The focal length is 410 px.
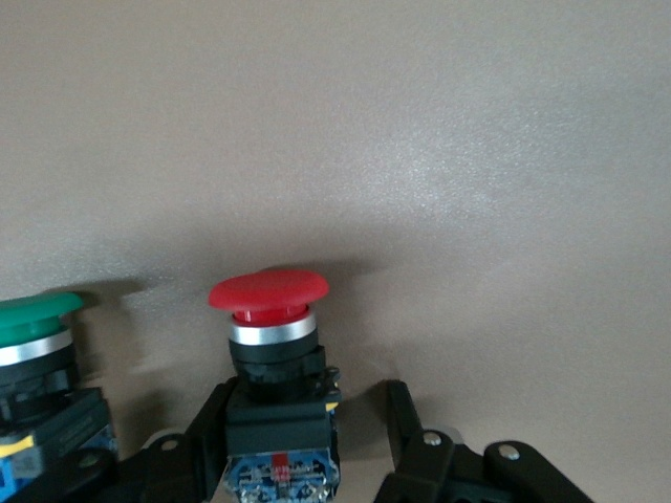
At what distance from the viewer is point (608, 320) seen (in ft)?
0.500

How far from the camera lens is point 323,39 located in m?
0.149

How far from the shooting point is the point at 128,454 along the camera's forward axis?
165 mm

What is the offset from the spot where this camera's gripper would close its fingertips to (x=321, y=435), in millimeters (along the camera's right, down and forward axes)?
(6, -3, -37)

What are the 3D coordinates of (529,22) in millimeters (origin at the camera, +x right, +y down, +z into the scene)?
(70, -84, 146)

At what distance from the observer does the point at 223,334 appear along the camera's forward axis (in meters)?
0.159

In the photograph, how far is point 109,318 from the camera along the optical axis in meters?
0.160

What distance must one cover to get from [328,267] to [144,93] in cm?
9.7

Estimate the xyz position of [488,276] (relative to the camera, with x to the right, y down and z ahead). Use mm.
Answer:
(57, 9, 153)

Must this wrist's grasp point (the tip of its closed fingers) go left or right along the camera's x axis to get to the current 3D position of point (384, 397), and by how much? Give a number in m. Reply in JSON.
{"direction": "right", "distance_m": 0.029}

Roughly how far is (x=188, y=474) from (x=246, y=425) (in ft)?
0.107

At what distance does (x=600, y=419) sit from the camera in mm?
155

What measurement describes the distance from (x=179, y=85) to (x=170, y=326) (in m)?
0.093

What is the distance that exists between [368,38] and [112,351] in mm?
156

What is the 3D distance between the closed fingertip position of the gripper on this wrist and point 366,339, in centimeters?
3.5

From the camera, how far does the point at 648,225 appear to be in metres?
0.150

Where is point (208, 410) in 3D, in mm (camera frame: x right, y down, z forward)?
(-43, 52, 135)

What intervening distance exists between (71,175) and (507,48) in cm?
17.2

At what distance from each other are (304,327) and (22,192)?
125 mm

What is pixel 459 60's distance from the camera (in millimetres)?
148

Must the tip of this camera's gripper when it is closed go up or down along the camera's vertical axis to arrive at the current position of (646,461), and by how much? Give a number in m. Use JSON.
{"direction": "down", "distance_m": 0.021}

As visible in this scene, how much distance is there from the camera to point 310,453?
0.418ft
